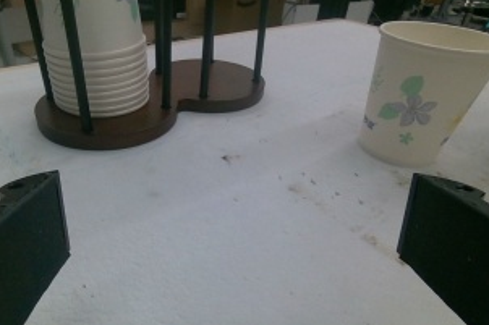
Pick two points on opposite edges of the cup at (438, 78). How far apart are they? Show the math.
True size: about 9.5 cm
Edges: (422, 166), (449, 26)
Apparent size = sqrt((449 - 422)^2 + (166 - 26)^2) = 143 px
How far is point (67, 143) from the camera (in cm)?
23.6
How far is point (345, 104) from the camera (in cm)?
32.2
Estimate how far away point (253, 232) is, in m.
0.181
